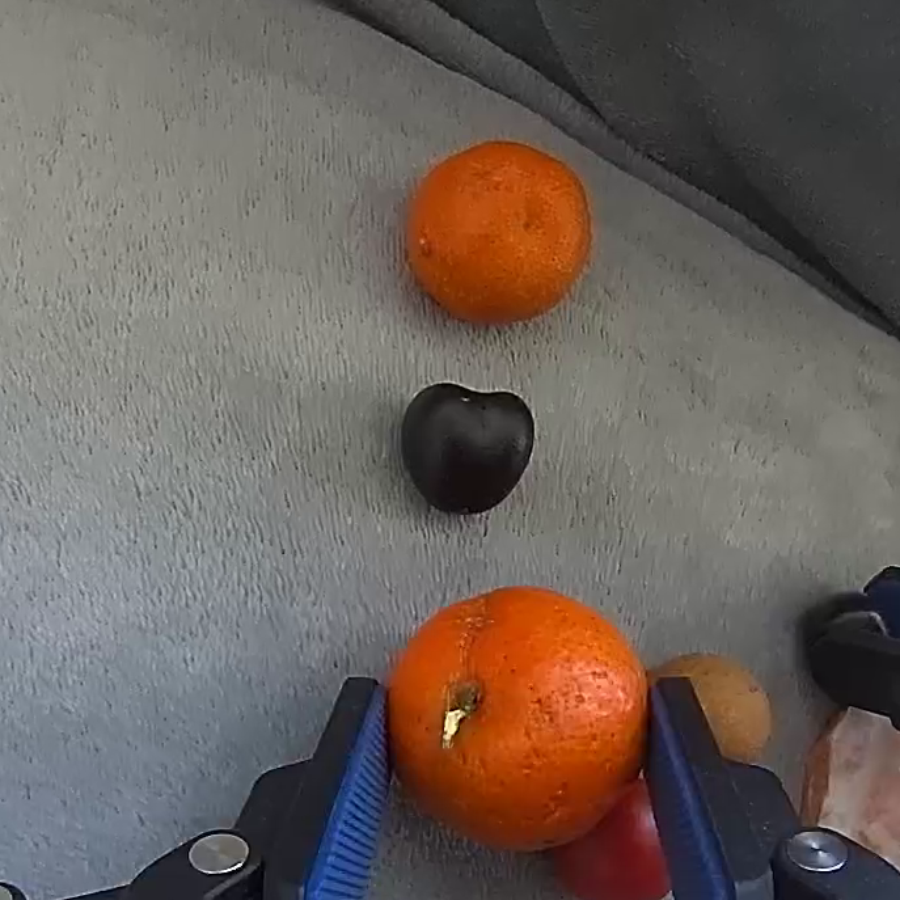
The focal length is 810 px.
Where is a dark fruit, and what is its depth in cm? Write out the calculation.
Position in the image: (464, 440)
Opposite edges: (400, 440), (528, 459)
Size in pixels = sqrt((528 - 400)**2 + (459 - 440)**2) = 129 px
Physical size ~ 2.4 cm
Depth = focal length * physical size / size in pixels = 810 * 2.4 / 129 = 15.1 cm
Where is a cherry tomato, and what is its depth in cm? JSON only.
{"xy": [616, 866], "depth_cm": 13.0}
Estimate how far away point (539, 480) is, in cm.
16.6
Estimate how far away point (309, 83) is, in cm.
16.6
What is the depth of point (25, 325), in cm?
12.2
